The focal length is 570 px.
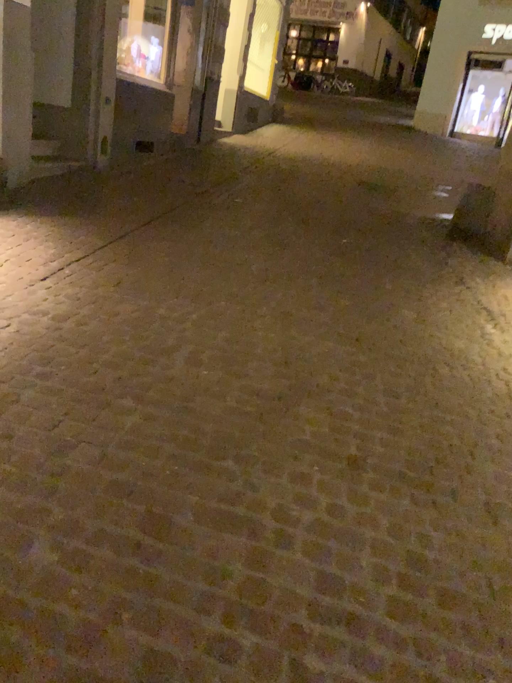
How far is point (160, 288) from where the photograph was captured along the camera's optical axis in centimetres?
351

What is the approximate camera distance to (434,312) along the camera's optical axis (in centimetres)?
396

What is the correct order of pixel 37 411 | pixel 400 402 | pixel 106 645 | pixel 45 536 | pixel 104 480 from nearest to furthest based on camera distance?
pixel 106 645 < pixel 45 536 < pixel 104 480 < pixel 37 411 < pixel 400 402

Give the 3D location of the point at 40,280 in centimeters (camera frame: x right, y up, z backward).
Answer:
(-128, 32, -337)

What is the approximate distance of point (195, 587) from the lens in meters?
1.53

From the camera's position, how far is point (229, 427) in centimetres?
227

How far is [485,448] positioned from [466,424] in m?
0.18

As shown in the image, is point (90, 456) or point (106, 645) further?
point (90, 456)

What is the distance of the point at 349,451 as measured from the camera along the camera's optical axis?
2.29 meters

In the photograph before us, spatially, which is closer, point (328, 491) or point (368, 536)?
point (368, 536)

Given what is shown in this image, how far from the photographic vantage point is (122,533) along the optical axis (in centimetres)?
165

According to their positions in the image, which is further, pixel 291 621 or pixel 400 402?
pixel 400 402

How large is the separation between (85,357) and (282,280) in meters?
1.80

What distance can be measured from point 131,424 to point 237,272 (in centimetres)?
204

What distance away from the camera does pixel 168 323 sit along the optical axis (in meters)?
3.06

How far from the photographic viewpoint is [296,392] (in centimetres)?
262

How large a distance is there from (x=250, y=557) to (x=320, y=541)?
25 centimetres

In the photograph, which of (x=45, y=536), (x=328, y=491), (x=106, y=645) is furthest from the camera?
(x=328, y=491)

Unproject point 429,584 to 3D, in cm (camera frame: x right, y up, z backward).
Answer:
(53, -76, -173)

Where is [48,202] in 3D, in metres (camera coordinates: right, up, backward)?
(-1.77, 1.12, -4.85)

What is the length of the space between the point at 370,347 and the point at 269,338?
601mm

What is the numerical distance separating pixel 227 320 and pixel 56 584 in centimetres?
193

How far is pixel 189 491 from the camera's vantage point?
1882 millimetres
